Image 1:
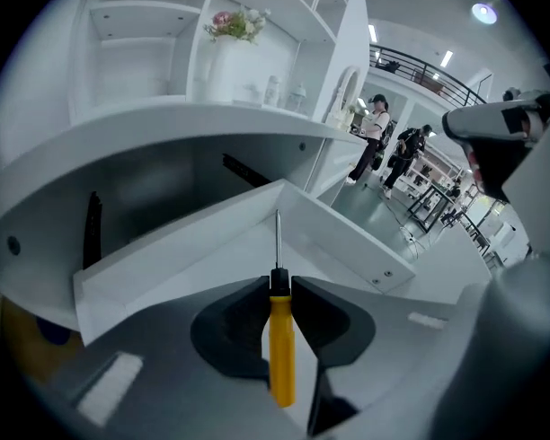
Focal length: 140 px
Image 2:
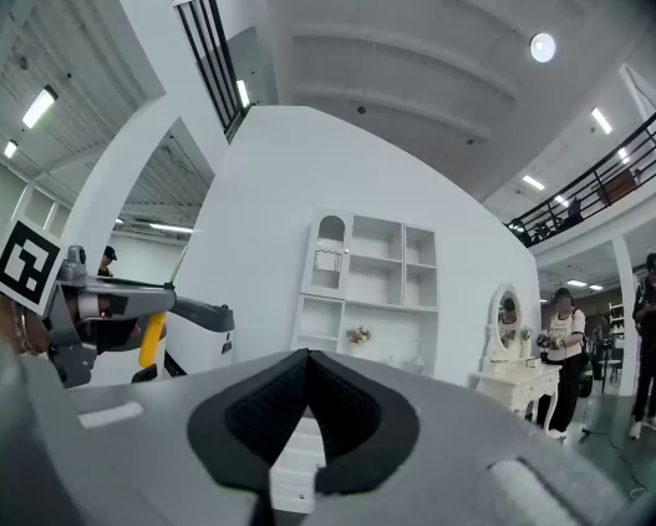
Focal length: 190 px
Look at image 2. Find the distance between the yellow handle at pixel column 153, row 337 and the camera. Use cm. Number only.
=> 15.6
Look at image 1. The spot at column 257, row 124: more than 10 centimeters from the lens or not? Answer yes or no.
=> no
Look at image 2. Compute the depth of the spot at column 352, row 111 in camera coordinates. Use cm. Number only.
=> 359.0
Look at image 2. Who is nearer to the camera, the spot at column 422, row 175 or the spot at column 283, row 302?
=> spot at column 283, row 302
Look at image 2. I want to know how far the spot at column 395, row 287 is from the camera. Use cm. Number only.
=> 134.6
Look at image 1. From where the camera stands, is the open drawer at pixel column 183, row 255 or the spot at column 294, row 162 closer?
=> open drawer at pixel column 183, row 255
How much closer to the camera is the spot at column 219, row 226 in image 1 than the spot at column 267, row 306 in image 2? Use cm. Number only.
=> 118.4
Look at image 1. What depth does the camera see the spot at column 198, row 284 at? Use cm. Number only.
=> 16.0
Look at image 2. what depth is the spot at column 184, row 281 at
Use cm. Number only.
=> 136.1
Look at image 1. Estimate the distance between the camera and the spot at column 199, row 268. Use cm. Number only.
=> 17.4
